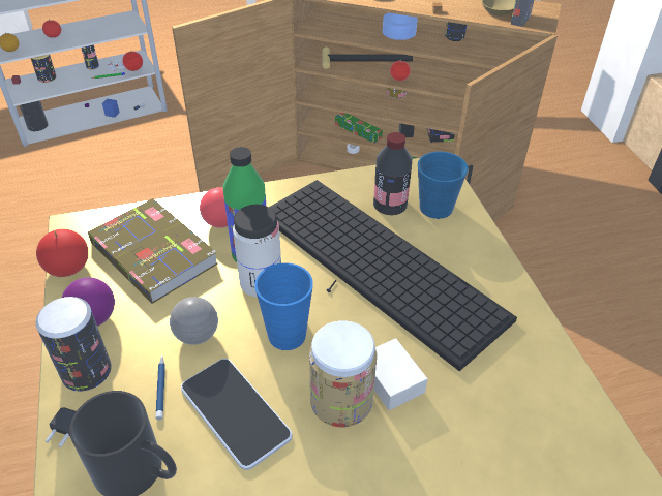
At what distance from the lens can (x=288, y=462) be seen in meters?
0.815

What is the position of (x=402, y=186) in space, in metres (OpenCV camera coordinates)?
(0.119, -0.102, 1.106)

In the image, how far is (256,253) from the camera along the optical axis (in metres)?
0.936

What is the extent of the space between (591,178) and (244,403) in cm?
211.1

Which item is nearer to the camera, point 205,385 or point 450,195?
point 205,385

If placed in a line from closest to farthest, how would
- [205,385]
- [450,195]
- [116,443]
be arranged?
[116,443] → [205,385] → [450,195]

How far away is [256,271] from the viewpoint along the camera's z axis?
37.82 inches

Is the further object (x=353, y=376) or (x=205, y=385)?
(x=205, y=385)

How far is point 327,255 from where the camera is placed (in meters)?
1.049

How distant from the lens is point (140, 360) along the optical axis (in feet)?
3.028

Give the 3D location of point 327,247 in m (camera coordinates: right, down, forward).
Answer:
(-0.006, -0.001, 1.062)

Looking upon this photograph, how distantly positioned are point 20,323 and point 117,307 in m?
1.241

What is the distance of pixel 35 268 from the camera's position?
7.276ft

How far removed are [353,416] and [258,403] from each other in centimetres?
12.7

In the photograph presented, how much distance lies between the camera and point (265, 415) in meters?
0.852

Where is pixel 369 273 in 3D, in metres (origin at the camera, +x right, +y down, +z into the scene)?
(0.059, 0.039, 1.022)

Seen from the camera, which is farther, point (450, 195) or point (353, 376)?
point (450, 195)

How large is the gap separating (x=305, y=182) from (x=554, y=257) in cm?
134.7

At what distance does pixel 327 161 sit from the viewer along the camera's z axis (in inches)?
103.64

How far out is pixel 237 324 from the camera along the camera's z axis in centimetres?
96.9

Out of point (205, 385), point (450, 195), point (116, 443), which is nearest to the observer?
point (116, 443)

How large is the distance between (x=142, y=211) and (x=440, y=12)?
1.355 metres

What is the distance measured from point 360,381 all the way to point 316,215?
40.0 centimetres
